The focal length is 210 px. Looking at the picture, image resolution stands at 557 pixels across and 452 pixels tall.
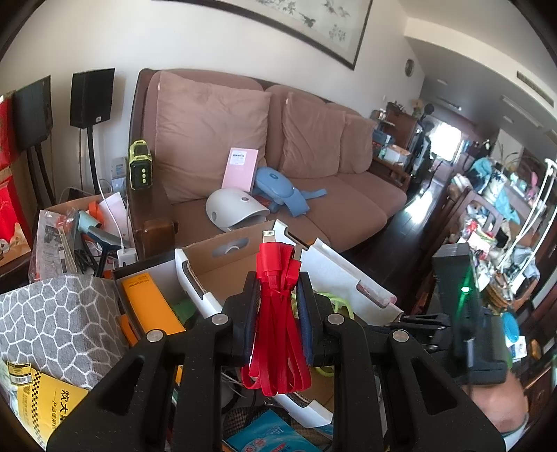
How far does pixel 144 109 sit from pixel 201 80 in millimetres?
274

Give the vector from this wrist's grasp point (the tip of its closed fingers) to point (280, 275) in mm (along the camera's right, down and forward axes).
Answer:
(2, -8, -22)

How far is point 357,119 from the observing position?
145.0 centimetres

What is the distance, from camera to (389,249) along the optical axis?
1742mm

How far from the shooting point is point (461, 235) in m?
1.017

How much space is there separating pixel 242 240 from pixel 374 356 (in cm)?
28.6

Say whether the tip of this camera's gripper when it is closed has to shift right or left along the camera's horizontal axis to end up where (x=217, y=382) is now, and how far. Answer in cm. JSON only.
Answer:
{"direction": "left", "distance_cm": 1.7}

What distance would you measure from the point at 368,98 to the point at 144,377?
2.590 metres

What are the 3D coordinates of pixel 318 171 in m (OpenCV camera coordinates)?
(0.260, -0.330, 1.300)

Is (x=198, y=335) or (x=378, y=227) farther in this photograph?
(x=378, y=227)

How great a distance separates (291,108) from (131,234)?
992mm

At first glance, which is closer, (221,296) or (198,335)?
(198,335)

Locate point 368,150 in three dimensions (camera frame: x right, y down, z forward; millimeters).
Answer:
(801, -644, 1690)

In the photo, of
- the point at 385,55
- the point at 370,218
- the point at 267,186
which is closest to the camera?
the point at 267,186

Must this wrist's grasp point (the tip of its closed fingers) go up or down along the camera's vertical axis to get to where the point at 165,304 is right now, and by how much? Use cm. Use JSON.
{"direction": "down", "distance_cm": 4.9}

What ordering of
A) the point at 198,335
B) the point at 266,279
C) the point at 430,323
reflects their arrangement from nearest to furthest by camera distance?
the point at 198,335, the point at 266,279, the point at 430,323

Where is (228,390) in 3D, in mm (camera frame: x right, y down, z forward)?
(-60, 209, 204)

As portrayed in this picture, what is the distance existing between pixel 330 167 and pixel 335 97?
0.754 m

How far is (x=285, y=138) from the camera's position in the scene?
1.121m

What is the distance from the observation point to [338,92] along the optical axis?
157.3cm

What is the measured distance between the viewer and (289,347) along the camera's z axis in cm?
8.6

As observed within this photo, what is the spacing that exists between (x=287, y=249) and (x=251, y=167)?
28.58 inches

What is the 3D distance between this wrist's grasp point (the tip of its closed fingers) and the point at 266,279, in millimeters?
24

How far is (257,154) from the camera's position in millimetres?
805

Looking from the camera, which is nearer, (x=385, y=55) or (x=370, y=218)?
(x=370, y=218)

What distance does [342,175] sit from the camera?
1506mm

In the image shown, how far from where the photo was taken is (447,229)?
4.207ft
